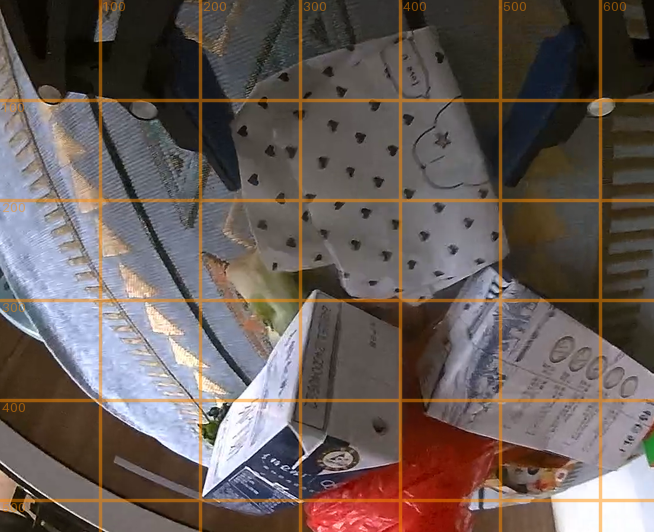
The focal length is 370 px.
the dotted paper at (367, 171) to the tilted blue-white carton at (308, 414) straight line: 72mm.
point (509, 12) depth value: 82mm.
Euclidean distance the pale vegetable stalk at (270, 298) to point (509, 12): 134mm.
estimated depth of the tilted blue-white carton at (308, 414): 92mm.
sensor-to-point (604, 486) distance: 421mm.
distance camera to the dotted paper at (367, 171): 106mm.
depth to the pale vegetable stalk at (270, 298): 142mm.
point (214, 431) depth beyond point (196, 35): 103mm.
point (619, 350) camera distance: 107mm.
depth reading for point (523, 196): 116mm.
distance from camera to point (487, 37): 89mm.
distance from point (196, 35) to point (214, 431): 214mm.
